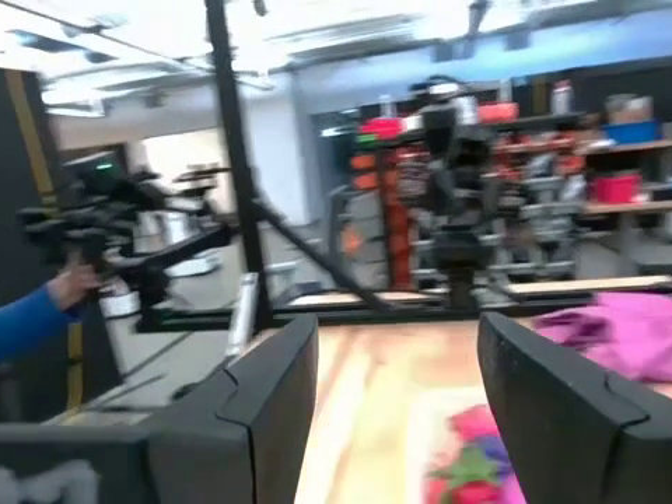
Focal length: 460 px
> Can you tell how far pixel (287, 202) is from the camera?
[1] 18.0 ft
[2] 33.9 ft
[1] 18.0 ft
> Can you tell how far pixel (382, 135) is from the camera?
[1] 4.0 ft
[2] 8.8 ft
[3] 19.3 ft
[2] 8.8 ft
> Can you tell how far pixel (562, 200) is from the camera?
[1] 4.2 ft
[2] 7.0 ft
[2] 7.0 ft
